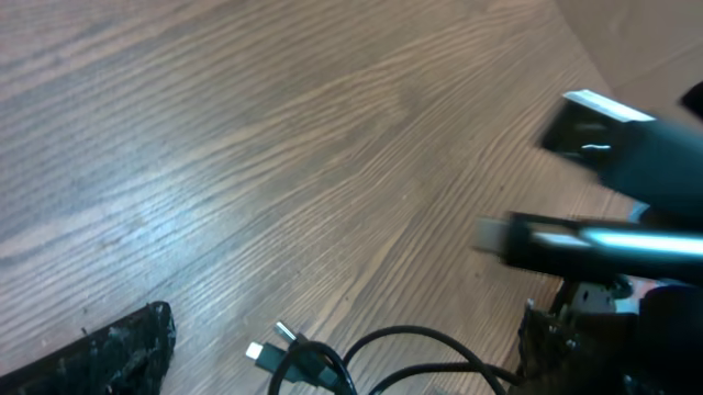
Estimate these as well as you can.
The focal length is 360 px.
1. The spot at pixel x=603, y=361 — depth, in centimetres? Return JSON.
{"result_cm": 7.0}
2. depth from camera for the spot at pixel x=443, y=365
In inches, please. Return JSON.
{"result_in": 13.4}
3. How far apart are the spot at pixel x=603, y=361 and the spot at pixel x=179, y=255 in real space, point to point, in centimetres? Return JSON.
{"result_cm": 25.4}
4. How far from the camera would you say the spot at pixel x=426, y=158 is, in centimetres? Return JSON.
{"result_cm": 40.7}
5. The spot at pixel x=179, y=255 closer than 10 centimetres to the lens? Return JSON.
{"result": false}
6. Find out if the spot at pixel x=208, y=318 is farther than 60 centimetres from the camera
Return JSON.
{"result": false}
